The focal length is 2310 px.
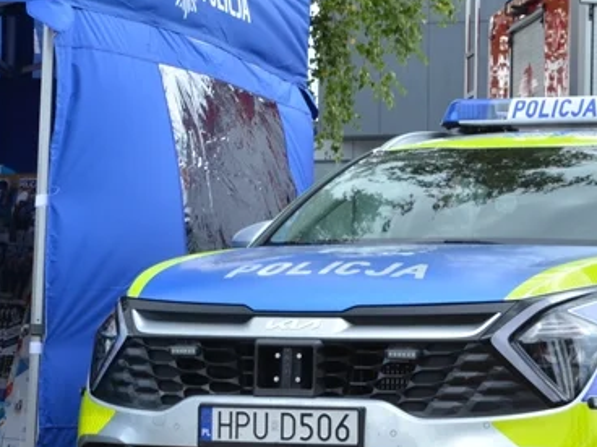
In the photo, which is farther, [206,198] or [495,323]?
[206,198]

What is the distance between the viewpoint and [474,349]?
7.11 m

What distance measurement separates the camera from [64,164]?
9495 millimetres

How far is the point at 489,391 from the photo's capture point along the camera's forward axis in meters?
7.11

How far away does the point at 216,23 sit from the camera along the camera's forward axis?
1135cm

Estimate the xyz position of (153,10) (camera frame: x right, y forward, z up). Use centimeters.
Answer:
(-65, 1032, 96)

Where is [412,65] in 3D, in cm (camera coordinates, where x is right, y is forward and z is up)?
(188, 3797, 260)

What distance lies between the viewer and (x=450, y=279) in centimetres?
731

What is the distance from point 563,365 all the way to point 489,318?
10.9 inches

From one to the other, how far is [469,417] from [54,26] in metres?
2.95

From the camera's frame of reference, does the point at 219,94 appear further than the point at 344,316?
Yes

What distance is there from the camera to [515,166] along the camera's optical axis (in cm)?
856

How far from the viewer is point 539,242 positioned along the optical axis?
794cm

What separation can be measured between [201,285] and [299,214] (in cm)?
118

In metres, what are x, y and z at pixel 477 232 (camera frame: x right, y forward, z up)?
(0.63, 8.15, -0.03)

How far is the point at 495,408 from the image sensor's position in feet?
23.3

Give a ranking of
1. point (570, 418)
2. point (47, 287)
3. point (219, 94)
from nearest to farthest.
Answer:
1. point (570, 418)
2. point (47, 287)
3. point (219, 94)

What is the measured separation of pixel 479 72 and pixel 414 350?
28.0ft

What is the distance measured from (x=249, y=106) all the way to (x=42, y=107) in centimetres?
258

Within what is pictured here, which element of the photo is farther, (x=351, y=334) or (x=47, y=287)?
(x=47, y=287)

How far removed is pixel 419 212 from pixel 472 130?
0.99 m

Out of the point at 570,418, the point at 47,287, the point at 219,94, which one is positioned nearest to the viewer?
the point at 570,418

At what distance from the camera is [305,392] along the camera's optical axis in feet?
23.7
